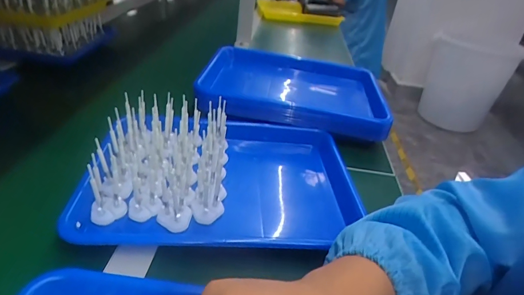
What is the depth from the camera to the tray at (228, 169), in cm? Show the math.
Opposite edges: (62, 211), (363, 214)
Real size across the line of sight: about 39.7 cm
Size in pixels = sqrt((363 - 62)^2 + (214 - 211)^2) = 301 px
Focal length: about 340 px
Distance = focal length * real size / size in pixels = 340 * 39.7 / 301 = 44.8 cm
